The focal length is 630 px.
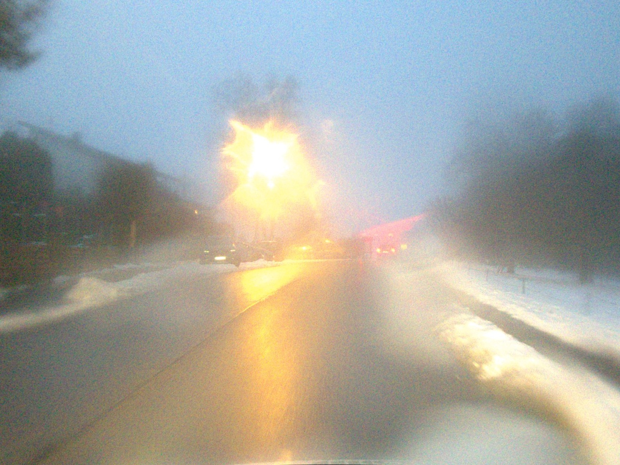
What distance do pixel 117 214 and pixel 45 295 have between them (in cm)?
1394

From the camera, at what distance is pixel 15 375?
6.68m

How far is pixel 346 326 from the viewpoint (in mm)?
10476

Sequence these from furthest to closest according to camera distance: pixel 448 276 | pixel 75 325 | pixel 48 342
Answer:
pixel 448 276
pixel 75 325
pixel 48 342

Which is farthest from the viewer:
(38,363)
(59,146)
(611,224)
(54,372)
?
(59,146)

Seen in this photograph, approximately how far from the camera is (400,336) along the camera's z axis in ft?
31.3

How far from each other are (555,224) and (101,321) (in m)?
24.8

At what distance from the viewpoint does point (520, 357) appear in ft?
22.2

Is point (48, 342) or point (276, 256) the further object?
point (276, 256)

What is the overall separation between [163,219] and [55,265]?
16119 mm

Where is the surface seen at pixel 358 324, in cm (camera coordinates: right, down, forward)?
(84, 151, 1073)

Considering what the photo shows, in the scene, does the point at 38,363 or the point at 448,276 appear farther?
the point at 448,276

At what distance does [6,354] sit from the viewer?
7980 mm

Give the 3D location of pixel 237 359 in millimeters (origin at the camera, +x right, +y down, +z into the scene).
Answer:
(-892, 1486, 7750)

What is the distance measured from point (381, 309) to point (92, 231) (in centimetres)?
1356

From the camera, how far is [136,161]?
27.8 metres

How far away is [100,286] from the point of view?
14448 millimetres

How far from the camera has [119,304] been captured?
13833 mm

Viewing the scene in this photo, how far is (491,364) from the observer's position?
271 inches

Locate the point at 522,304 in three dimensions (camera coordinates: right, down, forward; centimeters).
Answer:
(400, 130, 1169)

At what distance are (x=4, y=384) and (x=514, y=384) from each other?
501 cm

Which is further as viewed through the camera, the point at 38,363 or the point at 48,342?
the point at 48,342

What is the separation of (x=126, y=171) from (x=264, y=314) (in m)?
17.3
